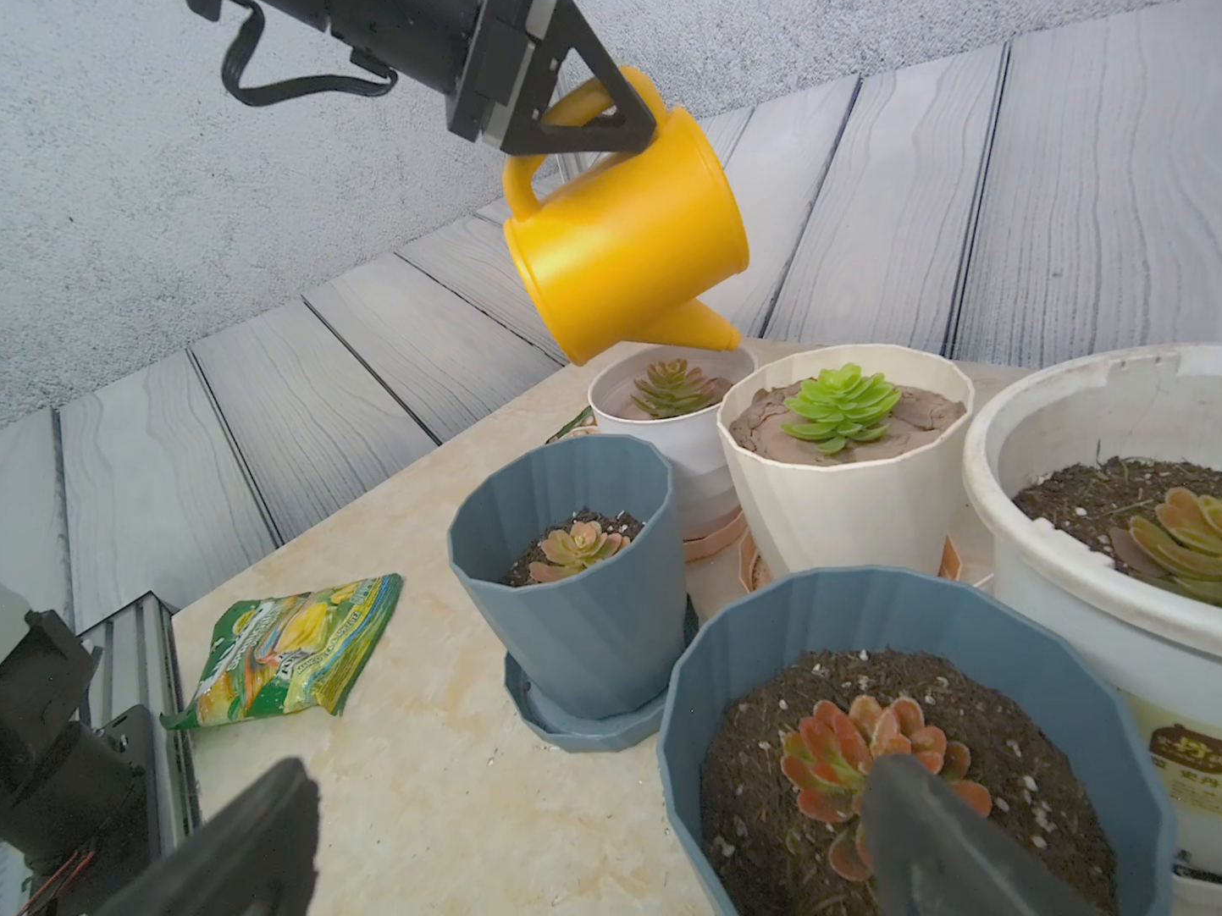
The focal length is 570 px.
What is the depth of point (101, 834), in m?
0.37
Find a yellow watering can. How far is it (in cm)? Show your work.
Location: (626, 252)
Edges: (524, 284), (728, 182)
Size in pixels = √((728 - 524)² + (284 - 182)²) = 228 px
Actual size ≈ 12.0 cm
Distance = focal length · actual size / size in pixels = 570 · 12.0 / 228 = 30.0 cm
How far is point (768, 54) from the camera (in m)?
0.61
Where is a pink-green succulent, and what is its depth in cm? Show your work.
Location: (671, 388)
Edges: (630, 396), (719, 378)
Size in pixels = √((719 - 630)² + (396 - 378)²) = 91 px
Actual size ≈ 6.9 cm
Distance = focal length · actual size / size in pixels = 570 · 6.9 / 91 = 43.2 cm
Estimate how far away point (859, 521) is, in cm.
28.6
